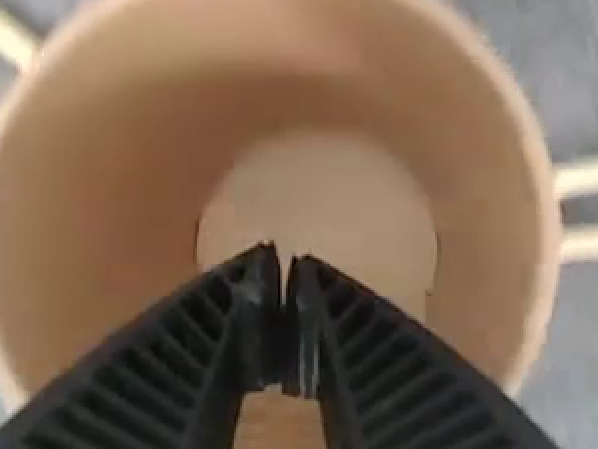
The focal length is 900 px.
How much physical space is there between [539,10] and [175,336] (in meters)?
0.112

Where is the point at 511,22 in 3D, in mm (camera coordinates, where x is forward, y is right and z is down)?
(186, 45, -42)

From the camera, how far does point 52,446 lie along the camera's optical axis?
0.095 metres

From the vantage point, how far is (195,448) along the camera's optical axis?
10.1 centimetres

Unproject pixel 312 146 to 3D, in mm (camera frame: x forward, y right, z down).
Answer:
(200, 3, -17)

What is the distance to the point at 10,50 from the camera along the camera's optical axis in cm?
19.1

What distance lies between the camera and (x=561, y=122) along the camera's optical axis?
19.6cm

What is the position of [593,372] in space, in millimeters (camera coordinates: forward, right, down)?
(227, 73, 36)

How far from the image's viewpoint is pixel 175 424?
100 mm

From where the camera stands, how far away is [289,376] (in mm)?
125

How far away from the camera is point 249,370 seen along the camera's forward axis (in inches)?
4.82

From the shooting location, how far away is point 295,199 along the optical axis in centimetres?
20.6

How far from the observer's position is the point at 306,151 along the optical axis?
0.200 meters

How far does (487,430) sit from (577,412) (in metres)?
0.147
